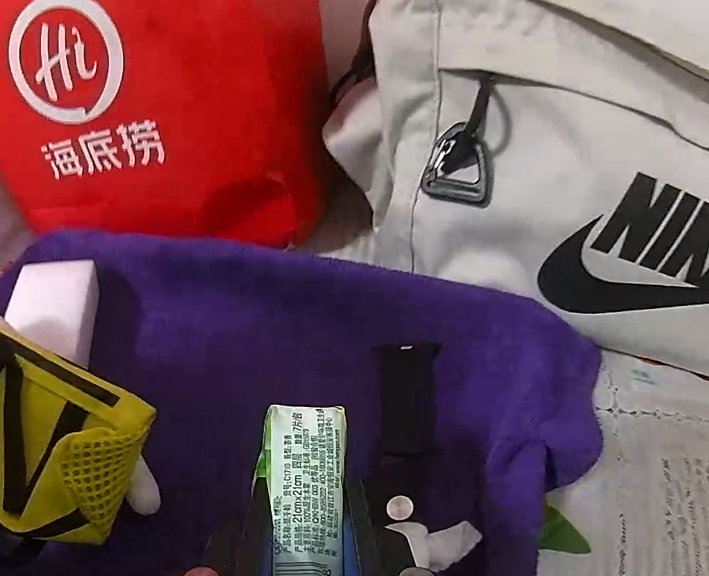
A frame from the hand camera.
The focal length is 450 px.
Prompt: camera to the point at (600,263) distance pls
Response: approx. 18.7 centimetres

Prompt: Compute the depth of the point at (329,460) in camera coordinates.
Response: approx. 10.9 centimetres

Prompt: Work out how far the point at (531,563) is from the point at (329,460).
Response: approx. 7.9 centimetres

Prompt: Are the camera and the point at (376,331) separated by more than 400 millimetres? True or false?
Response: false

